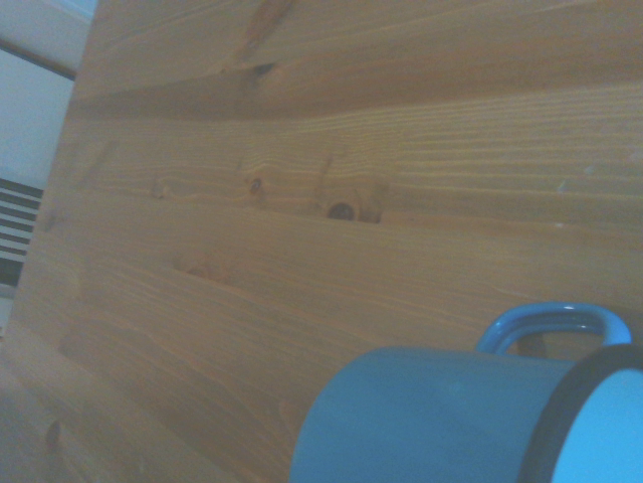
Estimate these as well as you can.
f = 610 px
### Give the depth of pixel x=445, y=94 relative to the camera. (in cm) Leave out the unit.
26.6

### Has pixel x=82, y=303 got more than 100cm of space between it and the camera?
no

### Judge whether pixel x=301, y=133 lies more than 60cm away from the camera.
no

